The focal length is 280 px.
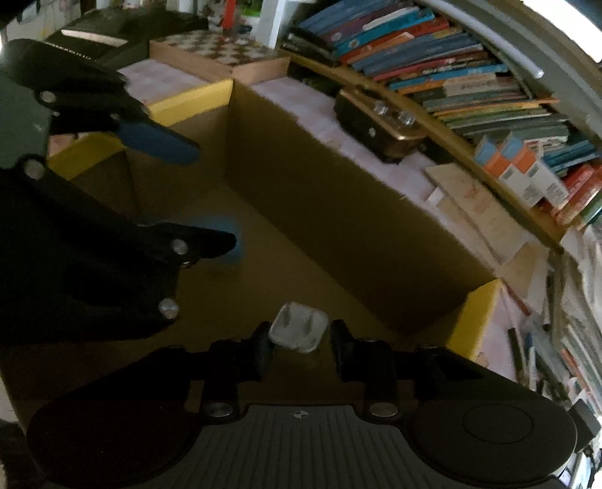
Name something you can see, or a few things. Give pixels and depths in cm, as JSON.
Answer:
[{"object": "white plug", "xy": [298, 327], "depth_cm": 13.6}]

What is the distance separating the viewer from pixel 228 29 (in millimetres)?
466

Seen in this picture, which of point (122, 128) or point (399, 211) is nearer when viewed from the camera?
point (122, 128)

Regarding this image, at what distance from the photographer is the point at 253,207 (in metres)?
0.265

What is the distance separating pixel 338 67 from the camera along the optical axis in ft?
1.493

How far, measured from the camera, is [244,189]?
256mm

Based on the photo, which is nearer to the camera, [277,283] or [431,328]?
[431,328]

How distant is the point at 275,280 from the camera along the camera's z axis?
0.774 ft

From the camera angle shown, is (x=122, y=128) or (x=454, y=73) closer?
(x=122, y=128)

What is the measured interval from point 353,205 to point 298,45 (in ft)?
1.557

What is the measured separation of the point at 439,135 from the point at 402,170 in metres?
0.126

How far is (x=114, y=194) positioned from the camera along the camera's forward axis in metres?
0.171

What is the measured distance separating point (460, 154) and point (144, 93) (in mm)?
540

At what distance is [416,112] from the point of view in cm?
42.9

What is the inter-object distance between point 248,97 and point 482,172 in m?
0.408

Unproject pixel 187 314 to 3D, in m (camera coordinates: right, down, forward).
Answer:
(-0.089, 0.042, 0.203)

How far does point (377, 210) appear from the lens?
0.171 metres

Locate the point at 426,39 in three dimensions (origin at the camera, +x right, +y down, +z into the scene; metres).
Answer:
(0.218, -0.389, 0.345)
